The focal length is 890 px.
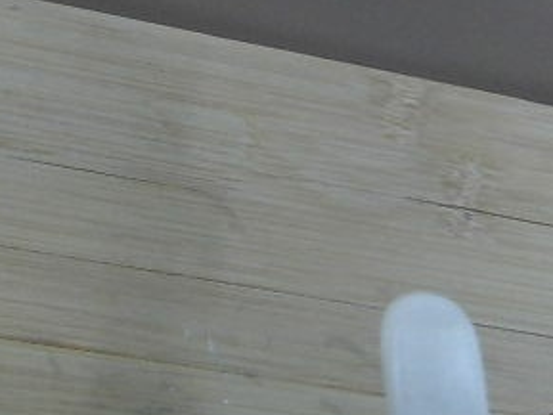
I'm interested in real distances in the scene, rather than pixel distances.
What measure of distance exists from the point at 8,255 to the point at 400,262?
102 mm

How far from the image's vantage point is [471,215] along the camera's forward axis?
246mm

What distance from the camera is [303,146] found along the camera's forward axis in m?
0.243

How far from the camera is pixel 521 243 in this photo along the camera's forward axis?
24.7 cm

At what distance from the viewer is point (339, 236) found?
244mm

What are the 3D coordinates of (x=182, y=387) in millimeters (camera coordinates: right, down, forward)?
(-24, 46, 241)

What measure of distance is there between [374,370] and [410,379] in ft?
0.322

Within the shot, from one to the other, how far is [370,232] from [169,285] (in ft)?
0.180

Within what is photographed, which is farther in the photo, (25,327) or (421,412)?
(25,327)

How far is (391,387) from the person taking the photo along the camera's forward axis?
150mm

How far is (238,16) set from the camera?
0.837ft

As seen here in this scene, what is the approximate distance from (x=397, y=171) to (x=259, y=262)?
45 millimetres

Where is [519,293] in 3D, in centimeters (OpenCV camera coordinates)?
(6.8, 2.4, 24.7)

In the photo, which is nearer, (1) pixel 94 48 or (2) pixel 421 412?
(2) pixel 421 412

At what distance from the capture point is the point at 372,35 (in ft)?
0.845

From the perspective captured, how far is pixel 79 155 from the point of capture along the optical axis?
0.783ft

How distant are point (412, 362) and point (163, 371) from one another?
0.107m

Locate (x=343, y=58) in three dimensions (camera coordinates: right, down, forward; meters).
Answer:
(0.019, -0.044, 0.257)

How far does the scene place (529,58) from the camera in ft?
0.855

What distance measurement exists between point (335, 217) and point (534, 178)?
58 mm
